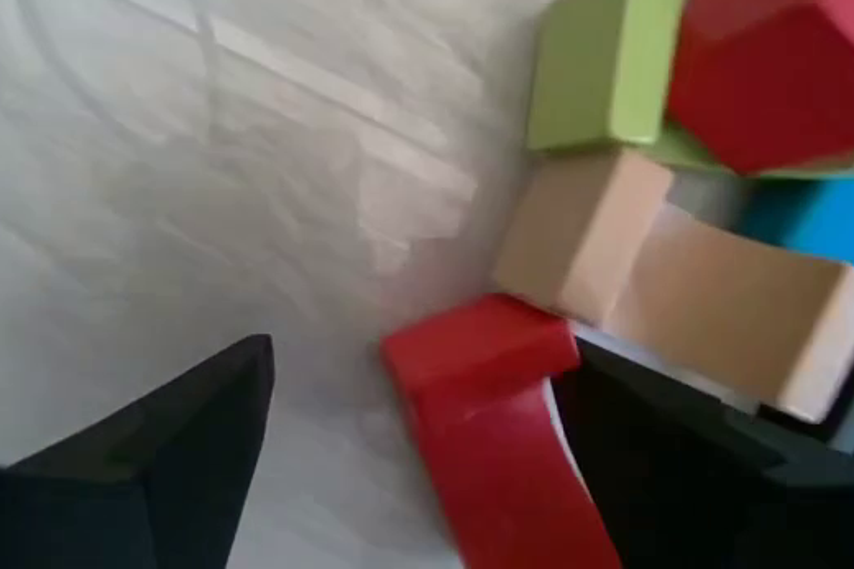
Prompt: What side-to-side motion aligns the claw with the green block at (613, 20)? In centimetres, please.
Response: For the green block at (613, 20): 3.2 centimetres right.

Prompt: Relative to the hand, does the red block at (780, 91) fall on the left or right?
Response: Pretty sure it's right.

